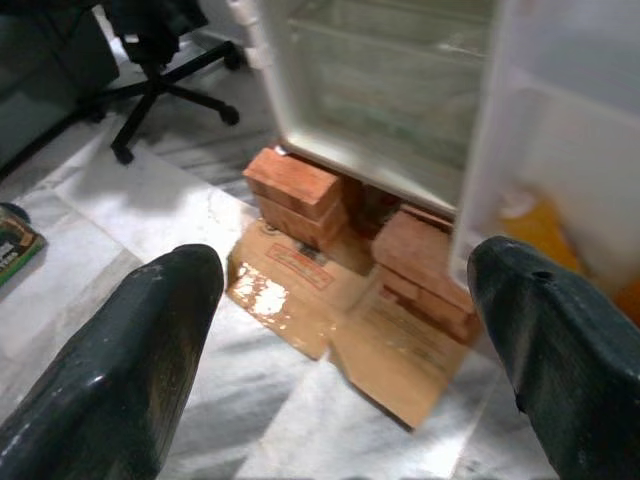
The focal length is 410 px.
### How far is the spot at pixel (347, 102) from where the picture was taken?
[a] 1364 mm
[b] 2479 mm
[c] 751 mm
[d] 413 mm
c

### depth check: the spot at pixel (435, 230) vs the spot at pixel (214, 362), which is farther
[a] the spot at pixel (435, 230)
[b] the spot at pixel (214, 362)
b

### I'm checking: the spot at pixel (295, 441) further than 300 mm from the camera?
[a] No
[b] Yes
b

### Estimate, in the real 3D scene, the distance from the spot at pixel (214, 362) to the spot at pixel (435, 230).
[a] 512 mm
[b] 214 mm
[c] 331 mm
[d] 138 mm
a

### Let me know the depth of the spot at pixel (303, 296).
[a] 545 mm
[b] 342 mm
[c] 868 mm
c

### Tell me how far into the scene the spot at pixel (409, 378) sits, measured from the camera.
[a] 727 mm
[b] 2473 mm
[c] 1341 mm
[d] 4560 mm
a

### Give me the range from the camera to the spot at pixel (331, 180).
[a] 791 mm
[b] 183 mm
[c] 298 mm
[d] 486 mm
a

